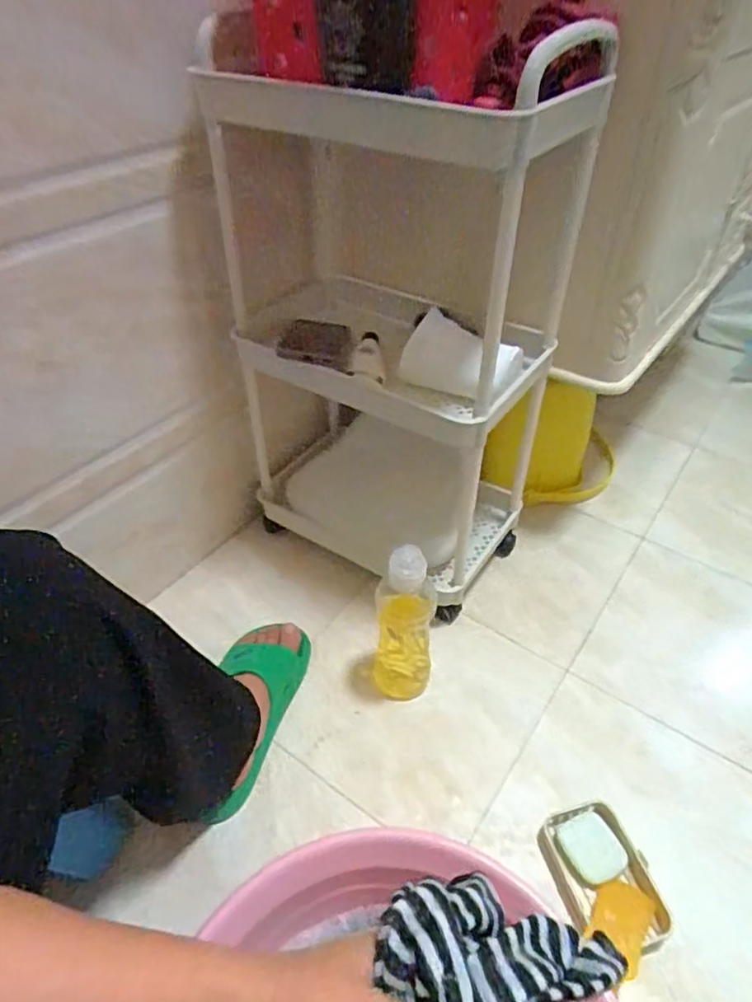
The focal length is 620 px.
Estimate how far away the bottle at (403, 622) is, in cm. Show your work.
Endpoints: (410, 544), (401, 701)
Physical size ≈ 19.0 cm
Apparent size = sqrt((410 - 401)^2 + (701 - 544)^2) = 157 px
Depth = focal length * physical size / apparent size = 620 * 19.0 / 157 = 75.0 cm
